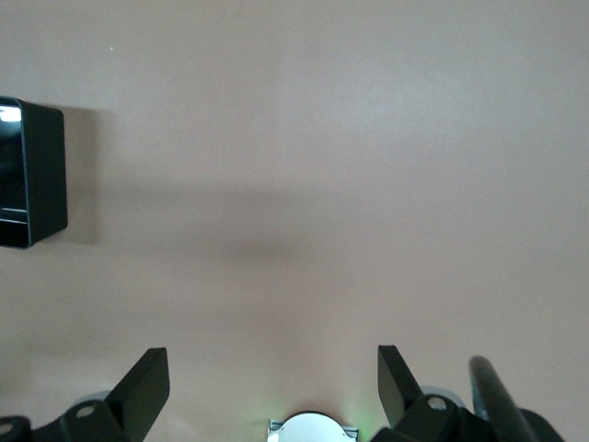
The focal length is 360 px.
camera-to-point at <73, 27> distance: 23.6 in.
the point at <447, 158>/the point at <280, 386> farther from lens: The point at <280, 386>.
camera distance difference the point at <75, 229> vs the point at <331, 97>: 3.8 in.
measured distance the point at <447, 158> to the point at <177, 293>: 22.0 in.
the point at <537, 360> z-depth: 26.2 in.
